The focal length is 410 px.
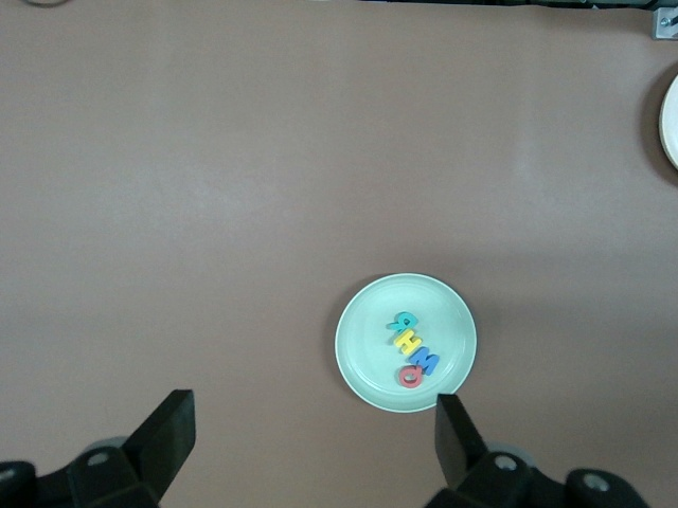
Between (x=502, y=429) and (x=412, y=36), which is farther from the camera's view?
(x=502, y=429)

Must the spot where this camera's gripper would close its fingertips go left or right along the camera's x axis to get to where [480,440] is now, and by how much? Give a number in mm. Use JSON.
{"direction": "right", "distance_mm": 50}

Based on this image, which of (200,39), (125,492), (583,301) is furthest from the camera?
(583,301)

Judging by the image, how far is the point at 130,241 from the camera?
577 mm

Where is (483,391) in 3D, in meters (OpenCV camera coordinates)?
(0.211, 0.198, 0.610)

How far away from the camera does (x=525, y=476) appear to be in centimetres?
9.9

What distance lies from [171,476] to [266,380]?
0.483 metres

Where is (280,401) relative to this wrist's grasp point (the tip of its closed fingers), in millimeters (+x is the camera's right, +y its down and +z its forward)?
(-81, 148, 438)

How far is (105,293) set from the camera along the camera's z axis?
0.582m

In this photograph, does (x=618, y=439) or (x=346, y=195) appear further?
(x=618, y=439)

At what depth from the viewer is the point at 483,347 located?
0.605m

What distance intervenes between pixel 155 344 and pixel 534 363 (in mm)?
558

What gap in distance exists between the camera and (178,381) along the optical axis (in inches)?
23.42

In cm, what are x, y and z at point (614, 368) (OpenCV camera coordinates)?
(41.2, 16.7, 61.4)

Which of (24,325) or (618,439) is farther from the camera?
(618,439)

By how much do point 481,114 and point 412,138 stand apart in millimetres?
104

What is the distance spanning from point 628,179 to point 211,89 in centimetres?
61.1

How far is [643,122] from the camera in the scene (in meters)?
0.588

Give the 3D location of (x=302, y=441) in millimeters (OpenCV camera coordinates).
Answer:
(-59, 273, 608)

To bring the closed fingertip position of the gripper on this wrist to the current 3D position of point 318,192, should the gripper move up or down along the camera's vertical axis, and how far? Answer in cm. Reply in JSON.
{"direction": "up", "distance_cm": 15.6}

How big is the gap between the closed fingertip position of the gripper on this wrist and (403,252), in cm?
44.3

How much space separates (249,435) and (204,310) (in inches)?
7.76

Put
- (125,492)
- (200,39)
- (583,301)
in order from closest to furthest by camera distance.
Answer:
1. (125,492)
2. (200,39)
3. (583,301)

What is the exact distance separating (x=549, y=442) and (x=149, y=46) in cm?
81.6

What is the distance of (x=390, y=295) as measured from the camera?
58.9cm

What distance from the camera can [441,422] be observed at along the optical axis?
14.3cm

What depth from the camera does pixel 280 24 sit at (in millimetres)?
561
